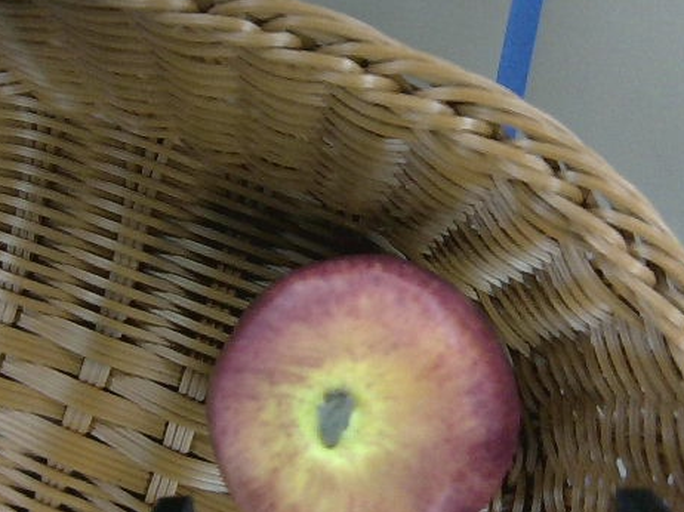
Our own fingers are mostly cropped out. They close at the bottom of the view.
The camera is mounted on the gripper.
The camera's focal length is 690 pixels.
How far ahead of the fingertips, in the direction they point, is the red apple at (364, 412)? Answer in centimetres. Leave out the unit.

0.5

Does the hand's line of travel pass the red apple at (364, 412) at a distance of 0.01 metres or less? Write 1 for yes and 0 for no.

0

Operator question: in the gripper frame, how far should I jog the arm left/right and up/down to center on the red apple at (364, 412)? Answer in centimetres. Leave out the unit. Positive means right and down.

(-0.8, -2.1)

